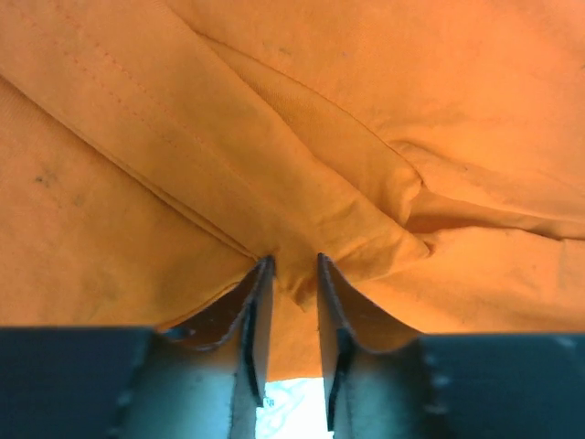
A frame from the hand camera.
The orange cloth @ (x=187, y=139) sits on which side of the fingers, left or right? Should be left.
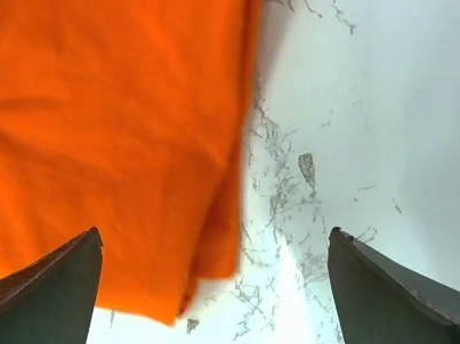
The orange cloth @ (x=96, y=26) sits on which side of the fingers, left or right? Should be left.
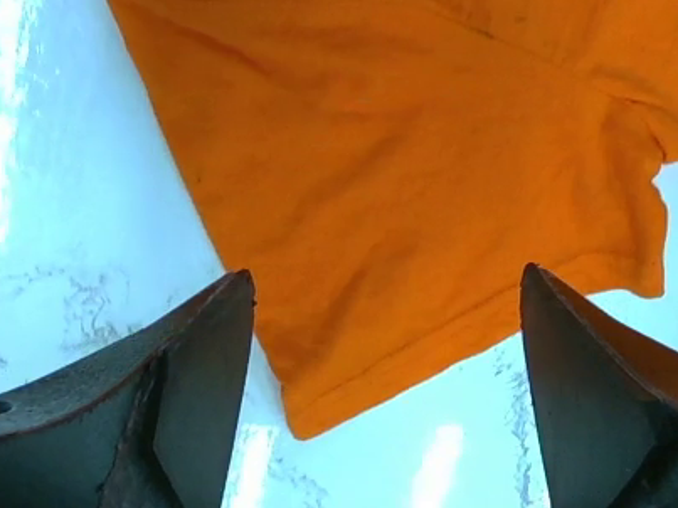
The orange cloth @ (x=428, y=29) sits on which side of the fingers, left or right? Should be right.
